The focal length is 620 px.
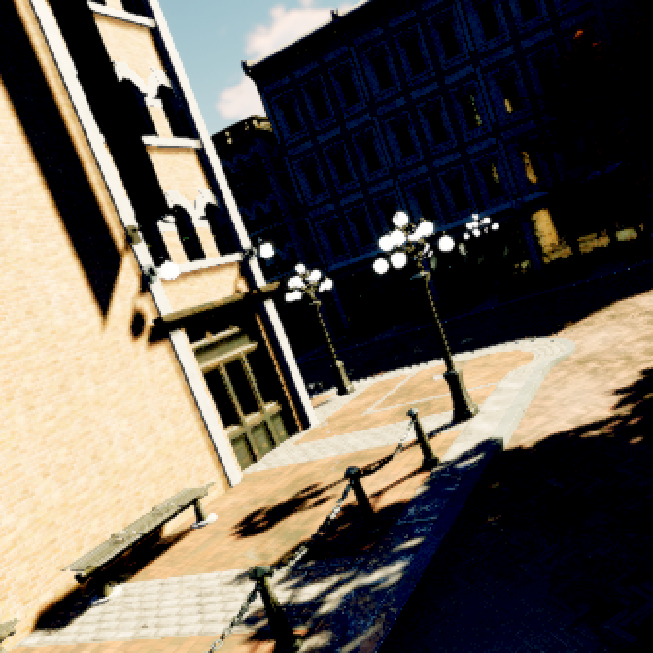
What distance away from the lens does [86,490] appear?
381 inches

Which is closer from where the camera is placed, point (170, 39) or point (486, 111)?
point (170, 39)

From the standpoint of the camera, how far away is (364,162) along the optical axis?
29237mm

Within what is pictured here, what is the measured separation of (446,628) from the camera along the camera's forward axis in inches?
202

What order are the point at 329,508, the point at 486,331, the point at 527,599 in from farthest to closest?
1. the point at 486,331
2. the point at 329,508
3. the point at 527,599

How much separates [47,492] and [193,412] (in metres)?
3.05

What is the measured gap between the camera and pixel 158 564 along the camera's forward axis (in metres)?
9.28

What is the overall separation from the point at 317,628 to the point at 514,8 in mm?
25626

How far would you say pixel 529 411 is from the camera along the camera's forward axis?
10096 mm

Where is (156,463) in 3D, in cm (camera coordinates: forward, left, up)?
(1082, 275, -233)

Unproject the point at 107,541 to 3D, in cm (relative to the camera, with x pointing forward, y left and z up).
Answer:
(925, 303, -309)

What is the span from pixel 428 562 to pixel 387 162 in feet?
80.5

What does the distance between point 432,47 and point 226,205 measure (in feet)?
54.4

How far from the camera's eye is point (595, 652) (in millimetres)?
4129

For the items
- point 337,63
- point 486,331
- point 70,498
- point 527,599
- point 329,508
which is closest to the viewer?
point 527,599

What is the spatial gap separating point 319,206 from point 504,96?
9943 millimetres

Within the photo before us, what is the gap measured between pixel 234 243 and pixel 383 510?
804 cm

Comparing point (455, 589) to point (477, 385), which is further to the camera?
point (477, 385)

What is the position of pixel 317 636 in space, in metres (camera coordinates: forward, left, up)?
(5.59, 0.05, -2.84)

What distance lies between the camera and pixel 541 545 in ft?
19.1

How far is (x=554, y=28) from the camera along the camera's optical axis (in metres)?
23.9

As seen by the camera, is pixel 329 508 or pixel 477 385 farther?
pixel 477 385

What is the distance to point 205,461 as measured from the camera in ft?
38.4
